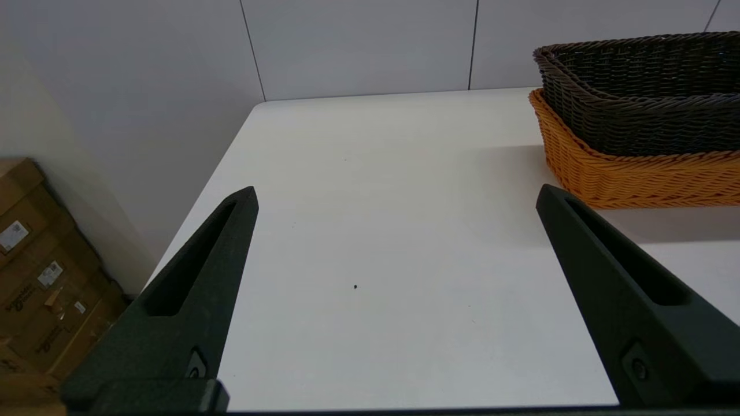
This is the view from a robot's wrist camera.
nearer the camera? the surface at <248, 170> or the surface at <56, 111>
The surface at <248, 170>.
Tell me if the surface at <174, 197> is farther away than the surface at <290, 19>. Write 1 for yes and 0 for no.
1
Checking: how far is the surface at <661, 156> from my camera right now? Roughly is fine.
366 mm.
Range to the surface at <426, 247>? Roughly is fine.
403 mm.
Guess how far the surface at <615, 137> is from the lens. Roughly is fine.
370 mm.
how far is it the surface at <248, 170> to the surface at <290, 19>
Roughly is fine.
275 mm.
